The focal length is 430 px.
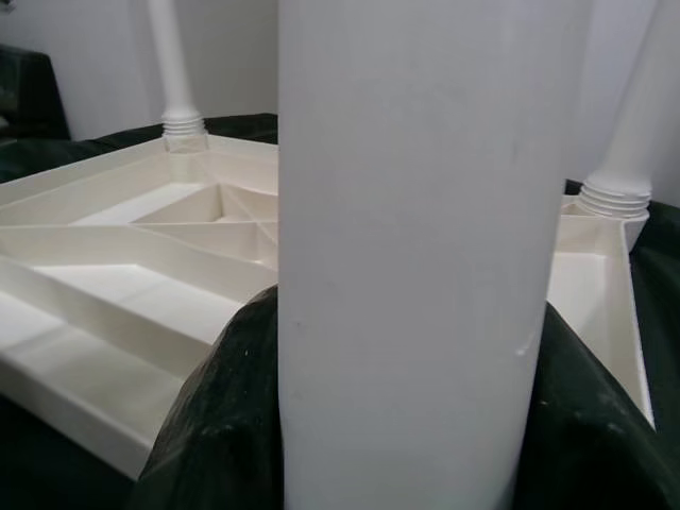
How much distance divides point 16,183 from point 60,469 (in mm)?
245

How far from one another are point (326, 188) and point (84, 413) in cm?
16.9

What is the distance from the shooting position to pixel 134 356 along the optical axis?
0.221m

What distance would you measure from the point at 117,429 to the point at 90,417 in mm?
15

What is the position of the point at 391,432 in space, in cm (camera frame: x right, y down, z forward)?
(0.7, 2.4, 5.6)

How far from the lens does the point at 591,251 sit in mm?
291

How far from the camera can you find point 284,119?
0.192 feet

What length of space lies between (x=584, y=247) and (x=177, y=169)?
37.3 cm

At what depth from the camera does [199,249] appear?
27.5 cm

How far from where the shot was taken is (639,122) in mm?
273

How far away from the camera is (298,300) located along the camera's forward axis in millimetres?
58

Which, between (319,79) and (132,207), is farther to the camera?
(132,207)

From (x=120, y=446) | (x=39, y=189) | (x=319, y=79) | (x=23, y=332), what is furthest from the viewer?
(x=39, y=189)

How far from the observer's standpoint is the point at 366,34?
0.050m

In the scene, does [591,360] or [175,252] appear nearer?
[591,360]

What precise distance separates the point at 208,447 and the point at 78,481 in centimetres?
15.8

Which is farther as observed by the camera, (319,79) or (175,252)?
(175,252)

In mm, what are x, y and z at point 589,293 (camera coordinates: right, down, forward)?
(151, 26, 259)

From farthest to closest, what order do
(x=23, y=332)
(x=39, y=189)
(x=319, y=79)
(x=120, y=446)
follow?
(x=39, y=189) → (x=23, y=332) → (x=120, y=446) → (x=319, y=79)

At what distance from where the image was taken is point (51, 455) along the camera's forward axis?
0.577ft

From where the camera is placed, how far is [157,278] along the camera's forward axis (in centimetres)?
28.4

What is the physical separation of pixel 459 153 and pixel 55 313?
26.4cm

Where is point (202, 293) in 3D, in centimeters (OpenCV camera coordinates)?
(-8.9, 2.8, 27.6)
